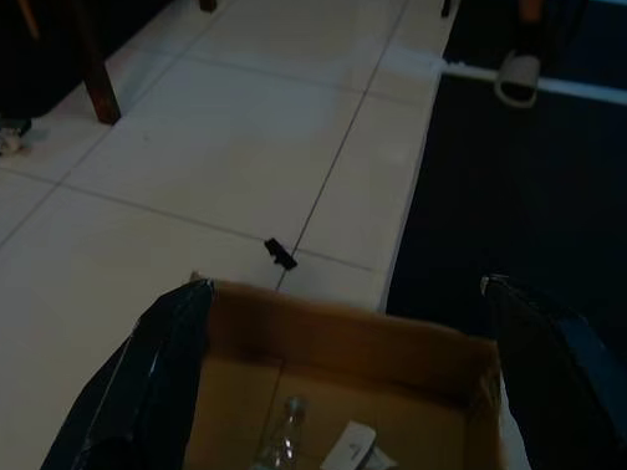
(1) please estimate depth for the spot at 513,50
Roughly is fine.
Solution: 1294 millimeters
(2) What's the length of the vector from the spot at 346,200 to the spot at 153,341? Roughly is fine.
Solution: 961 millimeters
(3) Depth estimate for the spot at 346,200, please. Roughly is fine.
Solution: 1034 millimeters
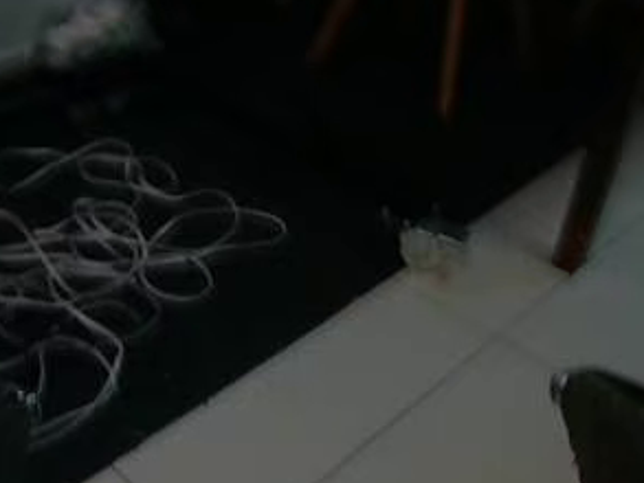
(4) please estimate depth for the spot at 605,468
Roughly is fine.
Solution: 104 millimeters
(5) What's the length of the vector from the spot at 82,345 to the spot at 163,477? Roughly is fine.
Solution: 241 millimeters
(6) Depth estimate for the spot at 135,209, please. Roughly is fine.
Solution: 1427 millimeters
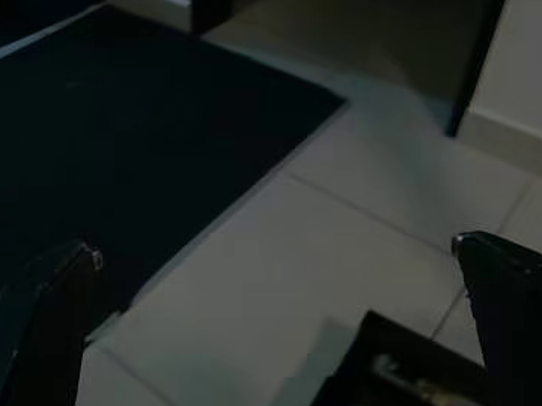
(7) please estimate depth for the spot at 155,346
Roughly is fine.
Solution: 970 millimeters
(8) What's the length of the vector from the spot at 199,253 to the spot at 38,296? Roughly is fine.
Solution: 1034 millimeters
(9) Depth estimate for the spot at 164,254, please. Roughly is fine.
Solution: 1097 millimeters
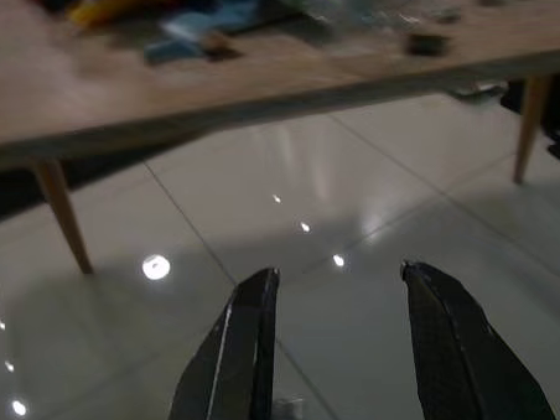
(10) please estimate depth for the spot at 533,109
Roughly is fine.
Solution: 1095 millimeters
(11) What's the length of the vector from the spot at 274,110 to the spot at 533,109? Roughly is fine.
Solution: 972 millimeters
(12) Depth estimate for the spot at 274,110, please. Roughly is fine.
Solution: 322 millimeters
